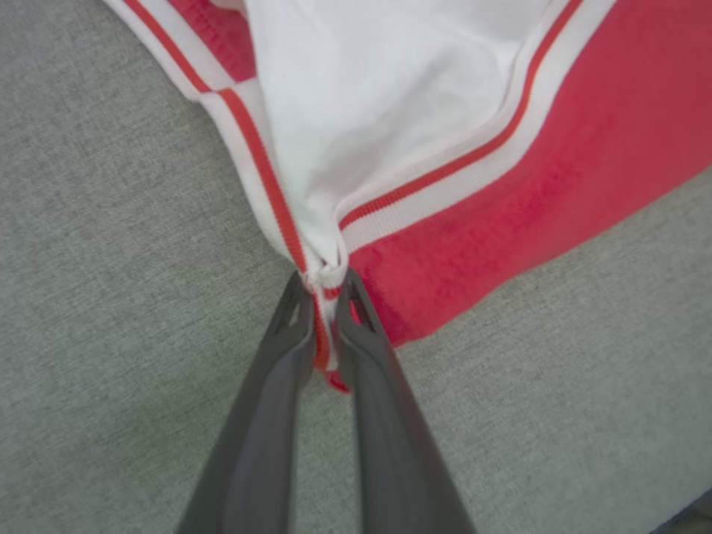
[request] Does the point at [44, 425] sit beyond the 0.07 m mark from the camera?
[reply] Yes.
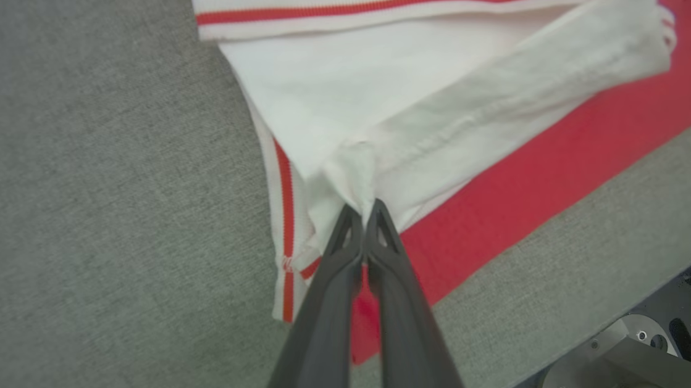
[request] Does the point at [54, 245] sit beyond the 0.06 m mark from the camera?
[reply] Yes.
